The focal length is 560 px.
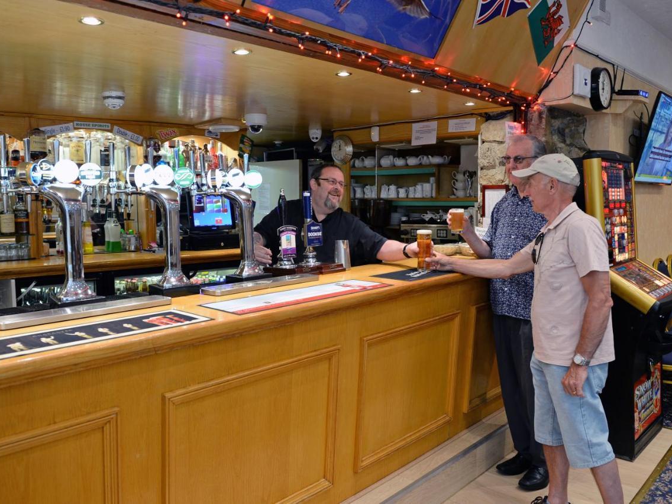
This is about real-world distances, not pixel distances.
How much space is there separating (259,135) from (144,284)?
2.97 meters

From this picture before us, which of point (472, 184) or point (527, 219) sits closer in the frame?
point (527, 219)

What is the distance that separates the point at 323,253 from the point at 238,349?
1595mm

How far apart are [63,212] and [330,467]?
4.70ft

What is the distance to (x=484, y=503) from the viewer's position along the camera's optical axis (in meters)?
2.87

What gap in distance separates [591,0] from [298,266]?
321 cm

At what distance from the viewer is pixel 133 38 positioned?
2.77 m

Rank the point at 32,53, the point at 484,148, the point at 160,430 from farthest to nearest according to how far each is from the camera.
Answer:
the point at 484,148 > the point at 32,53 > the point at 160,430

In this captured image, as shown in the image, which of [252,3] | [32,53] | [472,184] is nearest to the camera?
[252,3]

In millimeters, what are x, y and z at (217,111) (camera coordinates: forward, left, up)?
(5241, 1105, 1308)

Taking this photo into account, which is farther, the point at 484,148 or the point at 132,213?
the point at 132,213

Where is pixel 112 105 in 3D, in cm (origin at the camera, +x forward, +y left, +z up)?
(419, 167, 110)

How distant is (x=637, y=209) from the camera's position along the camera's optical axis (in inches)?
209

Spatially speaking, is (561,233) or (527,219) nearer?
(561,233)

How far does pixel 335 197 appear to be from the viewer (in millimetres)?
3391

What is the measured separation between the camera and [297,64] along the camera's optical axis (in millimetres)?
3346

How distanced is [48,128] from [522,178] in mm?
4344

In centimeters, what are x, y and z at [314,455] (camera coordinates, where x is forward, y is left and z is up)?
(225, 9, -81)

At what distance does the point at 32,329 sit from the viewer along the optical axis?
1674mm

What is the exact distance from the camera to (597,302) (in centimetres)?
229

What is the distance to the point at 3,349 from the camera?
145 cm

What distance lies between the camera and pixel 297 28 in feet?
9.31

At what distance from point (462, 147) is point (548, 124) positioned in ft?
4.78
